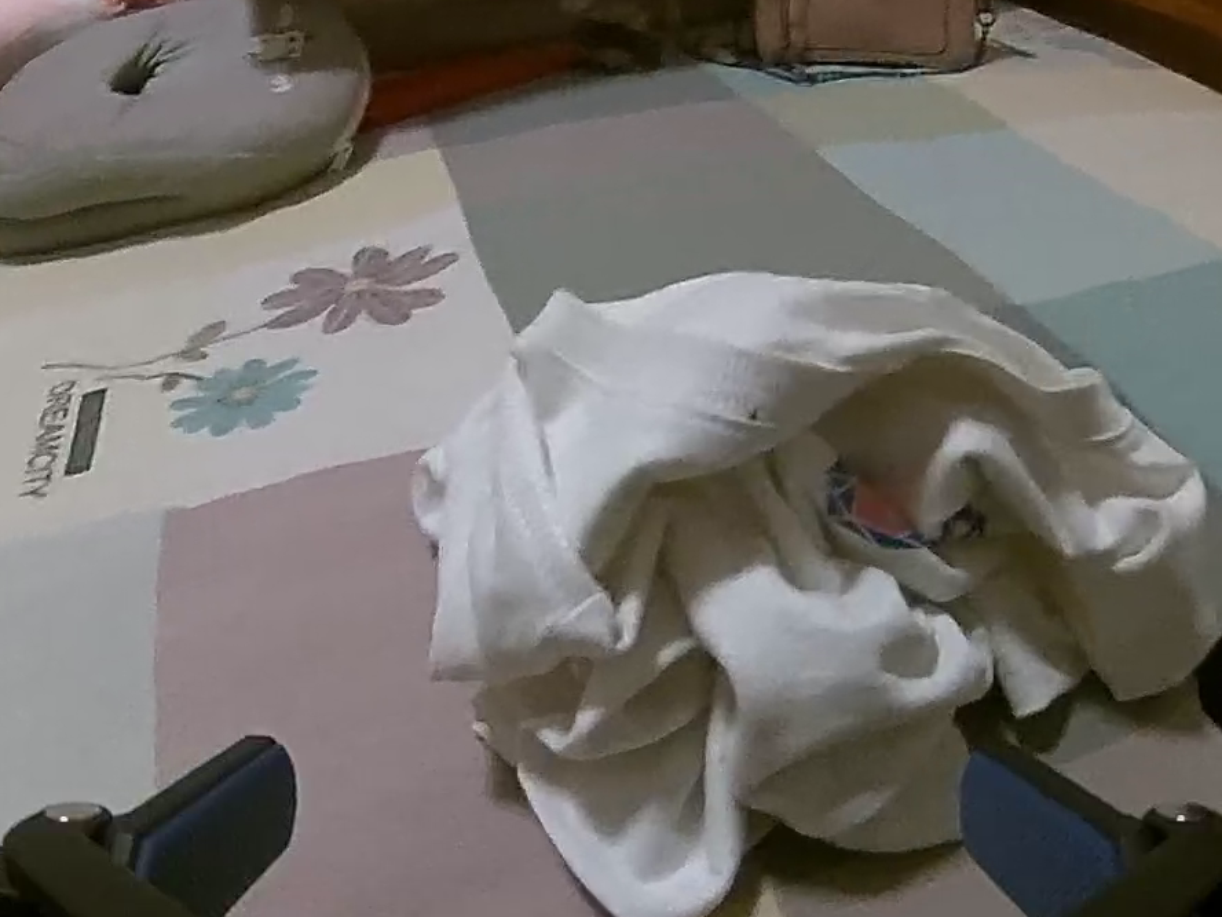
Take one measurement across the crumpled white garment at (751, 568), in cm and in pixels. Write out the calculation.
Actual size ≈ 18.8 cm
Edges: (489, 755), (1053, 356)
Size in the image = sqrt((1053 - 489)^2 + (755 - 356)^2) = 691 px
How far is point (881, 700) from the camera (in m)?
0.23
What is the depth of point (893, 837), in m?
0.25
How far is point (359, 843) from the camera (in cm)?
27.2
